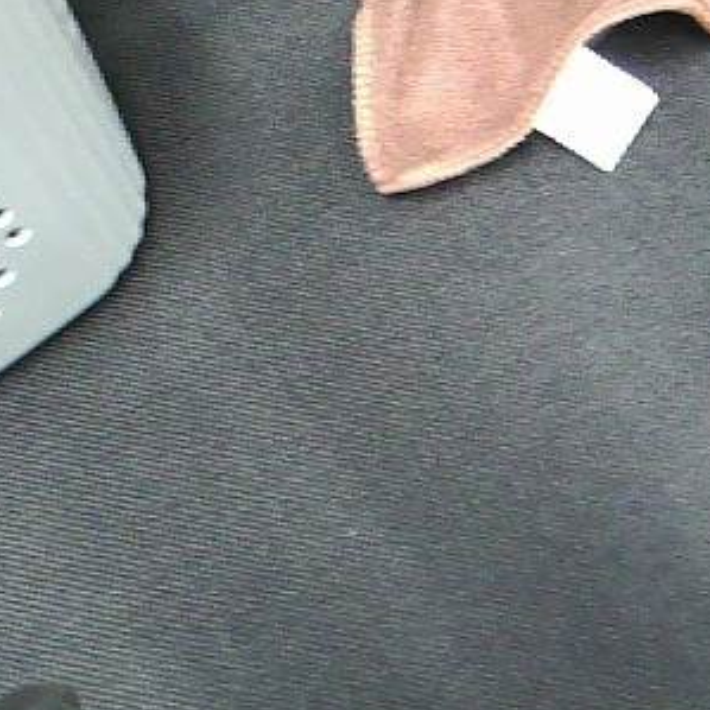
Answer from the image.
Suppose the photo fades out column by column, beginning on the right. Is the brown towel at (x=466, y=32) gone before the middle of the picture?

yes

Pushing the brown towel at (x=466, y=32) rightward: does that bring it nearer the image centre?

no

